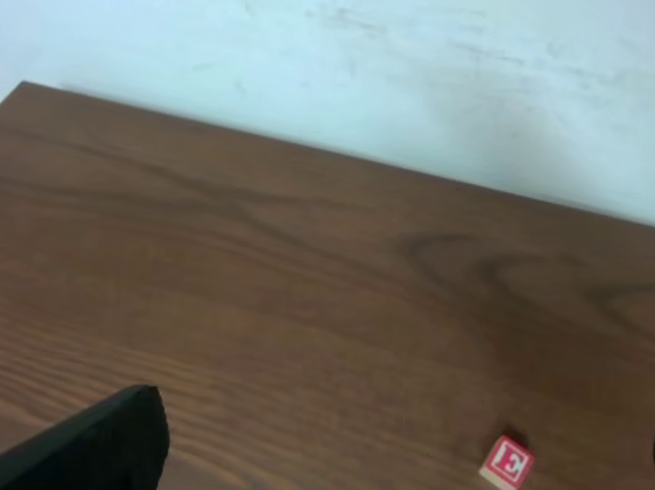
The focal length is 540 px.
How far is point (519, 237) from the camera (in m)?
0.573
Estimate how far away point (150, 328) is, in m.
0.495
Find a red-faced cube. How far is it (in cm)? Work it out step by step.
Position in the image: (507, 464)
Endpoints: (495, 483), (519, 446)
Apparent size = √((519 - 495)² + (483 - 446)²) = 44 px
Actual size ≈ 3.4 cm
Distance = focal length · actual size / apparent size = 540 · 3.4 / 44 = 41.7 cm
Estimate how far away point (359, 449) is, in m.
0.448
